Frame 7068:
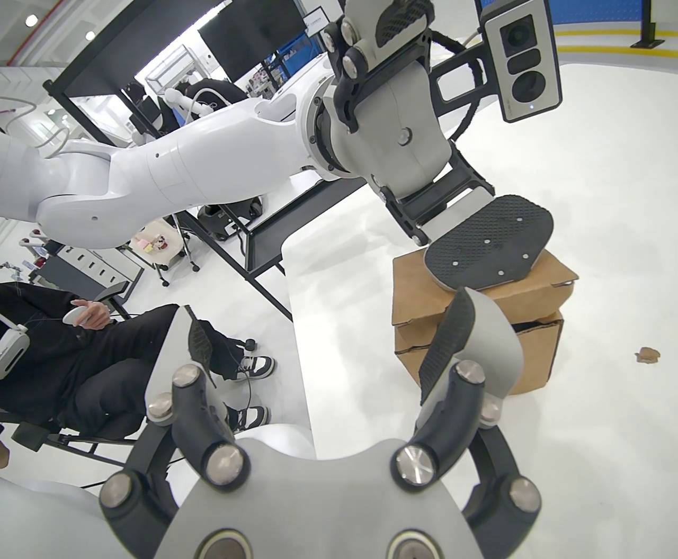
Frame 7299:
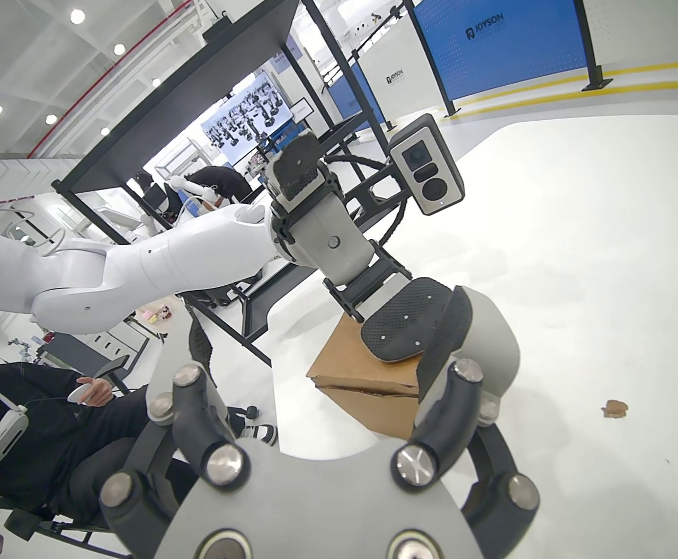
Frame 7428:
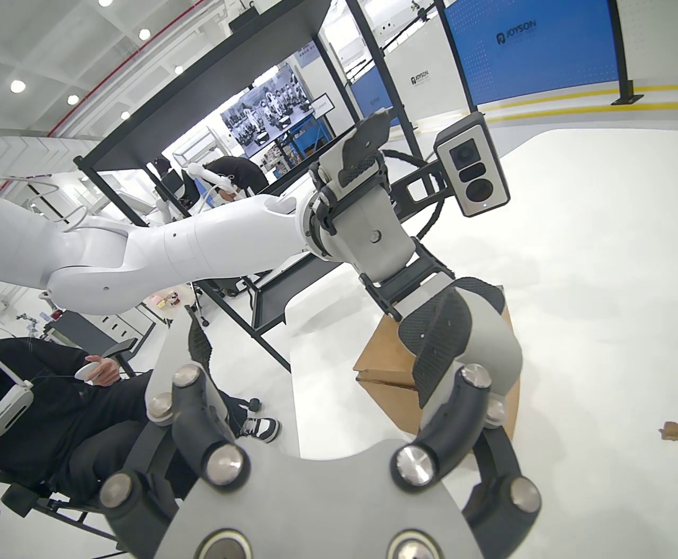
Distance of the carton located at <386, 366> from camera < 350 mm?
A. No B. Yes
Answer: B. Yes
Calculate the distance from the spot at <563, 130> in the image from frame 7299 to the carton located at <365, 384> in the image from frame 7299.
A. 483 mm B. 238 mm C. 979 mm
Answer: A. 483 mm
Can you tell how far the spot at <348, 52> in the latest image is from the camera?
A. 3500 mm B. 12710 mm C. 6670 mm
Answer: A. 3500 mm
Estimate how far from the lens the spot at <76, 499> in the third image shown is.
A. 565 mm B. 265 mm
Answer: A. 565 mm
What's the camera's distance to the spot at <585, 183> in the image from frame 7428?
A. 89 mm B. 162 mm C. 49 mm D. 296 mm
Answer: D. 296 mm
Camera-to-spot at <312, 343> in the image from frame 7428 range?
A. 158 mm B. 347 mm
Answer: B. 347 mm
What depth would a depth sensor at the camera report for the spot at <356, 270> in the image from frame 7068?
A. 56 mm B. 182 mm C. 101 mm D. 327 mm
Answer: D. 327 mm
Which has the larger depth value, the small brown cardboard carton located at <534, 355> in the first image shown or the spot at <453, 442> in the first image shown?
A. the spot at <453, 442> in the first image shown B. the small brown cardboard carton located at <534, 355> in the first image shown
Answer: B. the small brown cardboard carton located at <534, 355> in the first image shown
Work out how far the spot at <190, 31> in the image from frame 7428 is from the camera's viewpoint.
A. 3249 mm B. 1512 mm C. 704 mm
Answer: A. 3249 mm
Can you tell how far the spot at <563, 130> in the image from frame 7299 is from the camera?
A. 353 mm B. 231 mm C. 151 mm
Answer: A. 353 mm
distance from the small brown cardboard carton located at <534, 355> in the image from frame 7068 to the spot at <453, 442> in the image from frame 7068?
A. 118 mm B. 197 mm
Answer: A. 118 mm
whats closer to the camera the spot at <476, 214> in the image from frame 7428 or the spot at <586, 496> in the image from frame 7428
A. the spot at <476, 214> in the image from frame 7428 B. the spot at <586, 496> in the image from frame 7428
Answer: B. the spot at <586, 496> in the image from frame 7428
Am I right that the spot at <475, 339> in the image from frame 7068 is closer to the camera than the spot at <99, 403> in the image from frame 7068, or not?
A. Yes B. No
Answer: A. Yes
